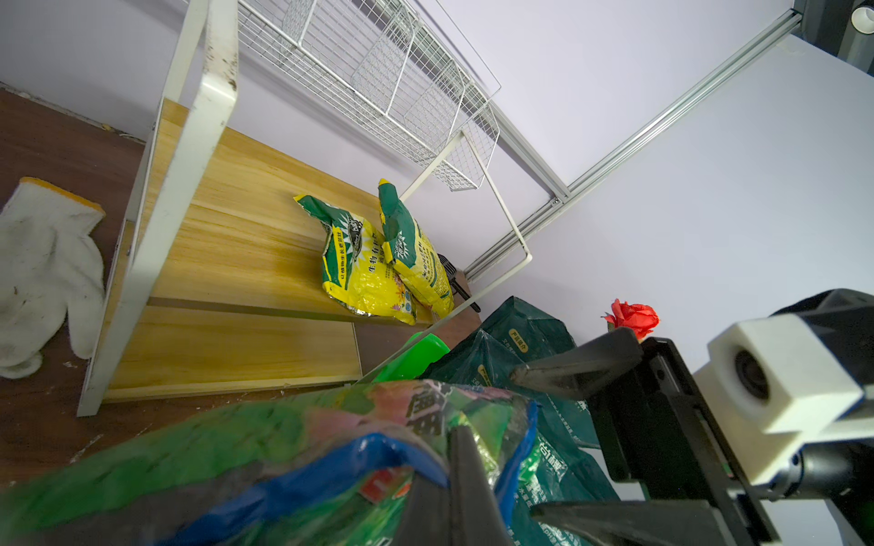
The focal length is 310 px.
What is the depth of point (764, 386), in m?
0.111
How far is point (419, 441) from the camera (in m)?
0.084
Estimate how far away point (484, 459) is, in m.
0.088
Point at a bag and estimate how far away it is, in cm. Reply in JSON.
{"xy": [411, 255], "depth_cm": 32.4}
